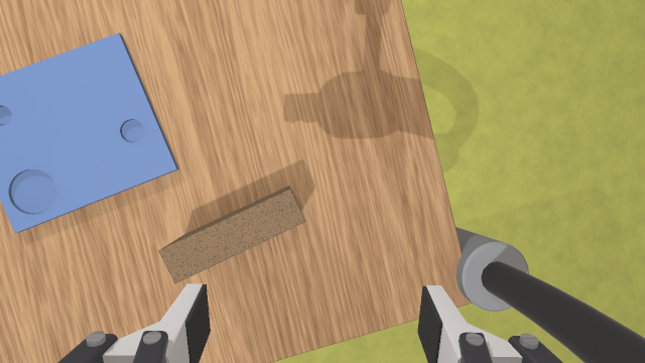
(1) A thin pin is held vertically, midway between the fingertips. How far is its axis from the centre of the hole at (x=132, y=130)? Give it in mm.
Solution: 212 mm
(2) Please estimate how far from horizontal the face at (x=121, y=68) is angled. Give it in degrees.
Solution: 0 deg
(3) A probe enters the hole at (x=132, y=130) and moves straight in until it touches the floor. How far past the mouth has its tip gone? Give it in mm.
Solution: 5 mm
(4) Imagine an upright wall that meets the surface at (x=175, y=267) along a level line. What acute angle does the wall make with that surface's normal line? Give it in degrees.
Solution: 0 deg
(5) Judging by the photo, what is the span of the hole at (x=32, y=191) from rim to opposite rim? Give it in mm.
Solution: 53 mm
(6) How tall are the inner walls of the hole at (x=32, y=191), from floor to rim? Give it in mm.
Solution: 5 mm
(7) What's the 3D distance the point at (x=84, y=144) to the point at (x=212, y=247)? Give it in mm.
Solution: 217 mm
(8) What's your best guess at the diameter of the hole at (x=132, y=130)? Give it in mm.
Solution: 28 mm
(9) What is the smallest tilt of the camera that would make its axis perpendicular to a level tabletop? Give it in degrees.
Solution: 6 deg
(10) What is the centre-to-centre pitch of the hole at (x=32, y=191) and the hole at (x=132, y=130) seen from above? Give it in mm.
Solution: 133 mm
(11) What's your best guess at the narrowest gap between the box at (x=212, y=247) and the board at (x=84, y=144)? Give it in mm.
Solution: 74 mm
